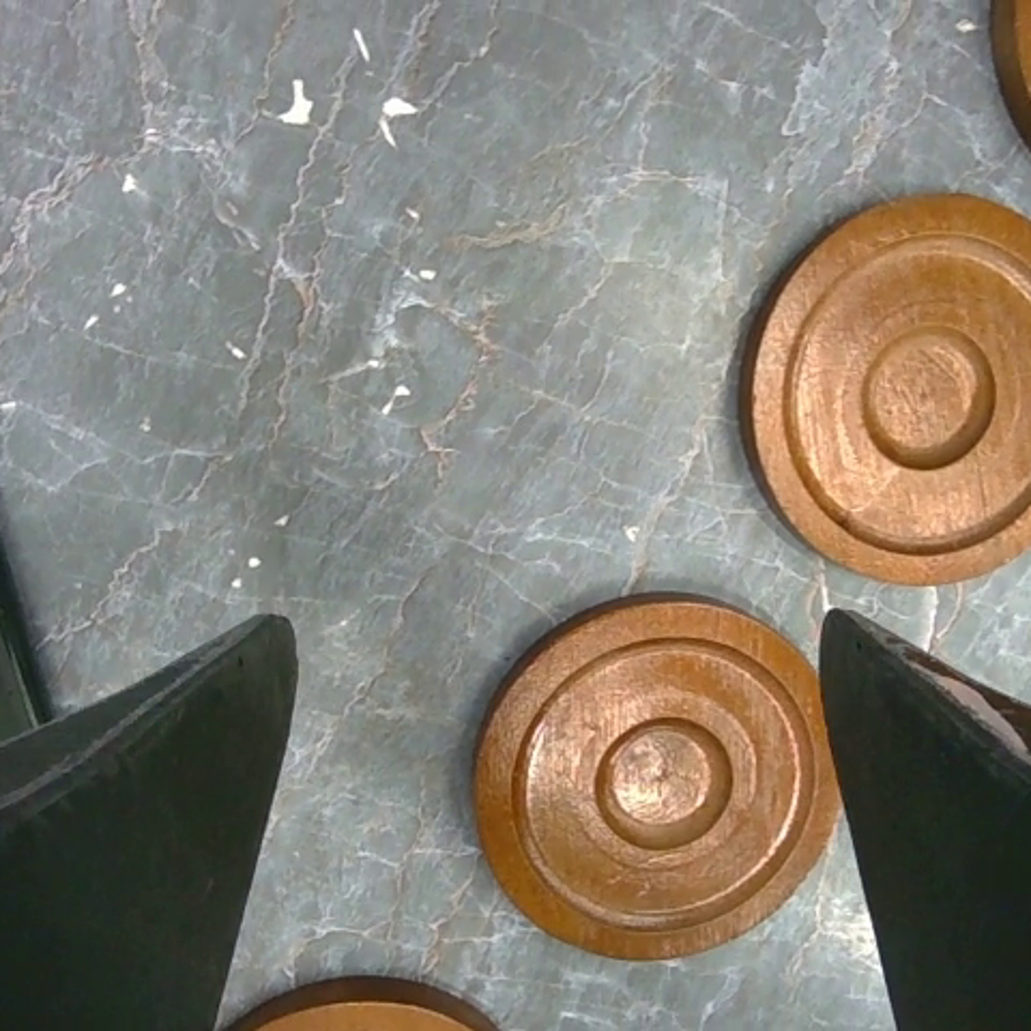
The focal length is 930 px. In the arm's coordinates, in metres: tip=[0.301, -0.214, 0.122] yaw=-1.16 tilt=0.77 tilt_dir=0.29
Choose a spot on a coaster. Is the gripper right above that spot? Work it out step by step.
Coaster: pixel (654, 776)
Going straight down, the gripper lands at: (509, 539)
Offset right in the image ≈ 0.041 m
Offset up in the image ≈ -0.070 m
Image right, in the arm's axes = (cos(yaw), sin(yaw)) = (cos(-1.16), sin(-1.16)) = (0.399, -0.917)
Image up, in the arm's axes = (-sin(yaw), cos(yaw)) = (0.917, 0.399)
Move = offset right × image right + offset up × image up = 0.041 × (0.399, -0.917) + (-0.070) × (0.917, 0.399) = (-0.048, -0.066) m
Target = tip + move = (0.301, -0.214) + (-0.048, -0.066) = (0.253, -0.280) m
Distance to move = √((-0.048)² + (-0.066)²) = 0.082 m
Lined up (within 0.02 m)? 0.082 ≥ 0.02, so no
